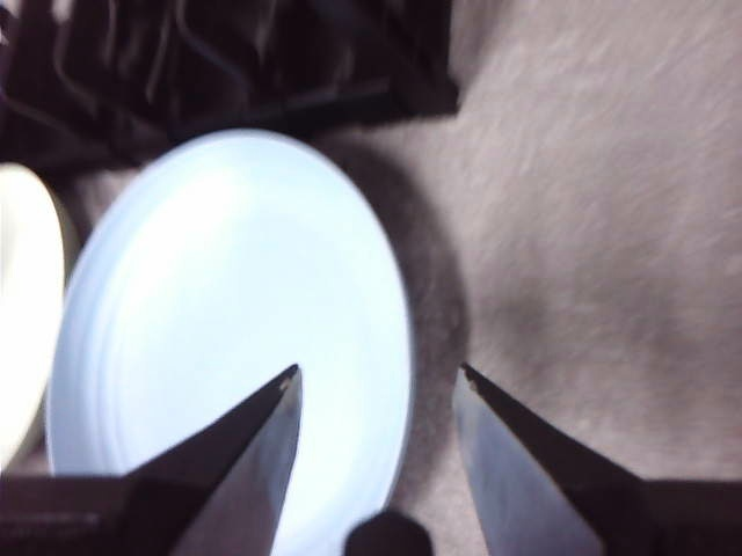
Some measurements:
The separation between the fingertips and the blue plate @ 222,336 measures 13 cm.
